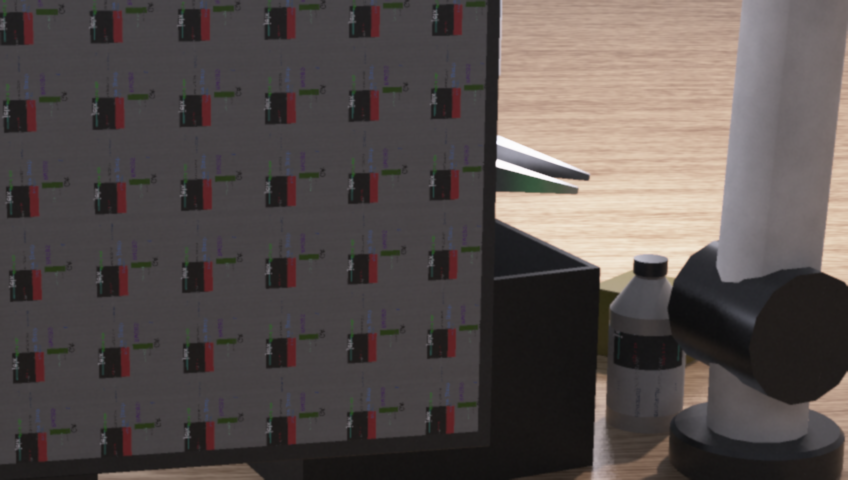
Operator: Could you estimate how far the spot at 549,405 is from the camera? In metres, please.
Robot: 1.65
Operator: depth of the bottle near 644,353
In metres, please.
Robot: 1.75
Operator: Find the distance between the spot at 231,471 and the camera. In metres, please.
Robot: 1.66
